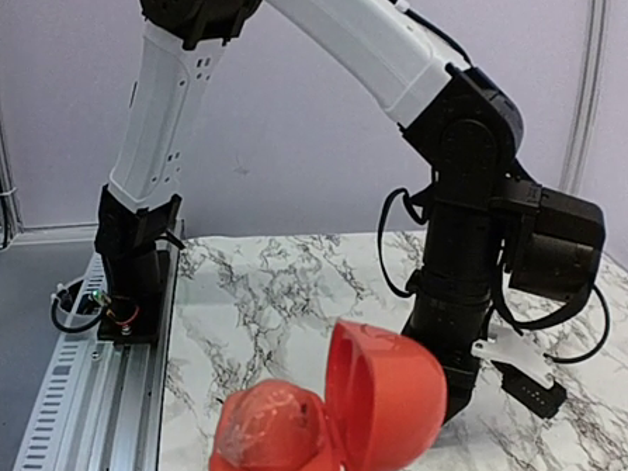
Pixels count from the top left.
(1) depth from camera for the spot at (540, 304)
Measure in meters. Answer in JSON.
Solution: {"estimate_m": 0.599}
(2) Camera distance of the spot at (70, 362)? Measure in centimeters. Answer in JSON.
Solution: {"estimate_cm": 45.2}
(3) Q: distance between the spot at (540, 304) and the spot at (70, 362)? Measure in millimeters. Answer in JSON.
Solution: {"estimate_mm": 580}
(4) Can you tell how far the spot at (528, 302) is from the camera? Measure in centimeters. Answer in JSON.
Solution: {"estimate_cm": 60.1}
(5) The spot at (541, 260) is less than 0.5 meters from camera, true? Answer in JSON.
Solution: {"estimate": true}
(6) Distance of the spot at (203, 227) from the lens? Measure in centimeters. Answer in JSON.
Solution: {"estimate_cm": 78.3}
